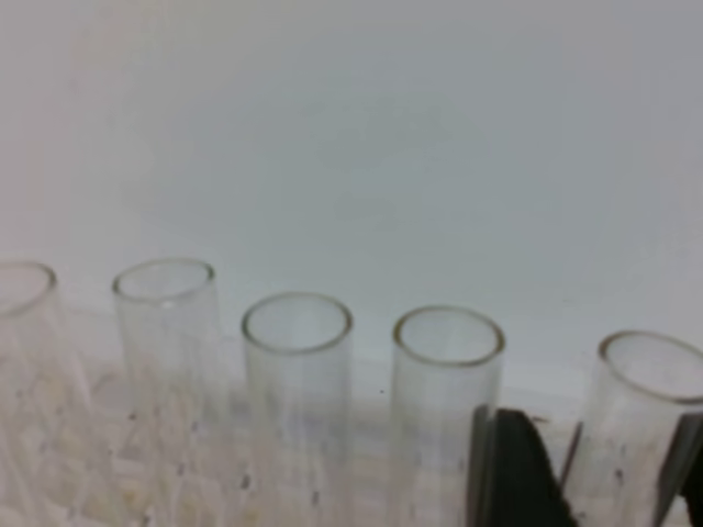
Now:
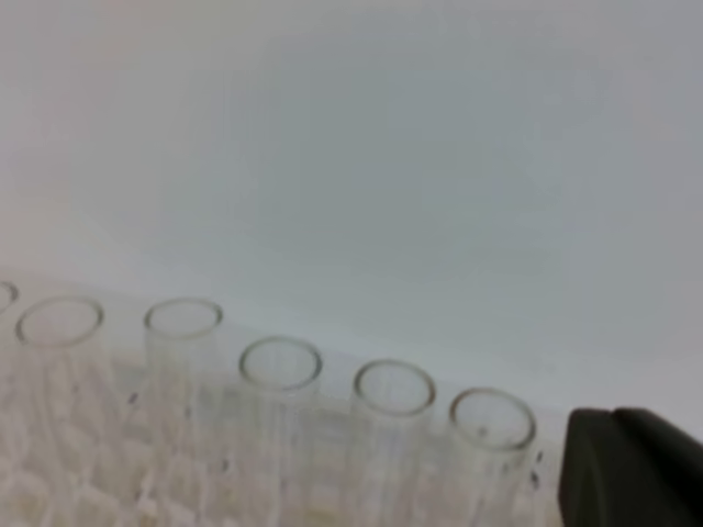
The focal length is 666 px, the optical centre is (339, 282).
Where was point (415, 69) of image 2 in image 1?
[428, 24]
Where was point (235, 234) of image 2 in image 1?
[242, 234]
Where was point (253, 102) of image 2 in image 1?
[250, 83]
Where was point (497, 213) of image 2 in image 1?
[532, 181]
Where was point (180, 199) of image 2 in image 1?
[180, 200]
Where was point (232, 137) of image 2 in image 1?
[231, 125]
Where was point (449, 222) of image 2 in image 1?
[479, 196]
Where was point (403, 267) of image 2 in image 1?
[430, 253]
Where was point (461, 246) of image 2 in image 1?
[494, 223]
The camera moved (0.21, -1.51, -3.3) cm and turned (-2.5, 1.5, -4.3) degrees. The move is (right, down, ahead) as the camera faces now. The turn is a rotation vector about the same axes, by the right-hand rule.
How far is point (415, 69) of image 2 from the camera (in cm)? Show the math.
Same point in image 1: (428, 24)
Lens distortion: small
With the camera's turn undone = (428, 24) rotated by (2.5, -1.5, 4.3) degrees = (432, -2)
Disparity in y = -2 - 69 = -71 px
Pixels from centre = -2 - 282 = -284 px
Depth = (focal length * move down - pixels from centre * move ahead) / disparity = (666 * (-1.51) - (-284) * (-3.3)) / (-71) = (-1005.66 - 937.2) / (-71) = -1942.86 / (-71) = 27.4 cm
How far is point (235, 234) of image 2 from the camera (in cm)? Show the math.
Same point in image 1: (242, 234)
Lens distortion: small
With the camera's turn undone = (242, 234) rotated by (2.5, -1.5, 4.3) degrees = (229, 197)
Disparity in y = 197 - 234 = -37 px
Pixels from centre = 197 - 282 = -85 px
Depth = (focal length * move down - pixels from centre * move ahead) / disparity = (666 * (-1.51) - (-85) * (-3.3)) / (-37) = (-1005.66 - 280.5) / (-37) = -1286.16 / (-37) = 34.8 cm
